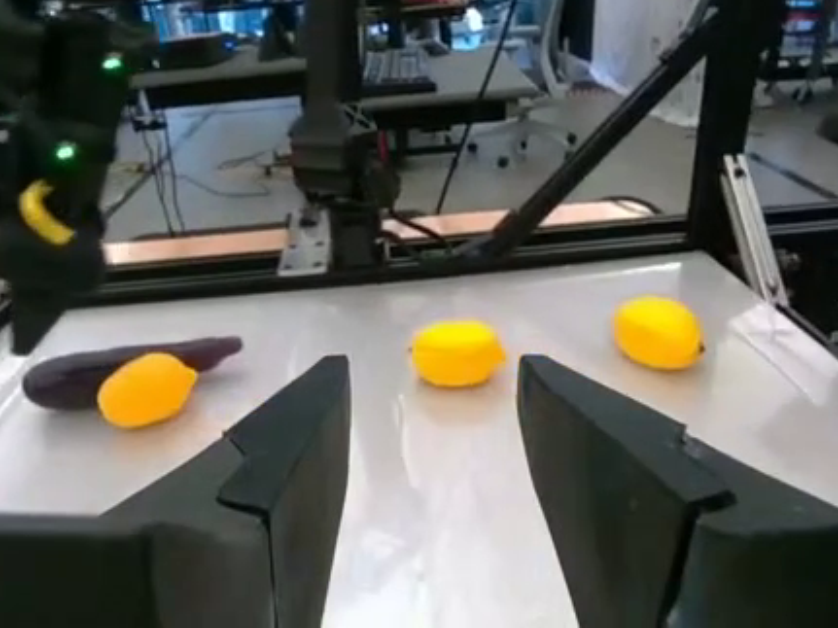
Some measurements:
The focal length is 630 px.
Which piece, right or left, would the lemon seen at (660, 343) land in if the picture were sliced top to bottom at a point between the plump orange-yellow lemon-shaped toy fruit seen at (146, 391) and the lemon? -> Right
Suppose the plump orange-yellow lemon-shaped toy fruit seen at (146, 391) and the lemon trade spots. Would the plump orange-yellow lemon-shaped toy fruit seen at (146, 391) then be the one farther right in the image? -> Yes
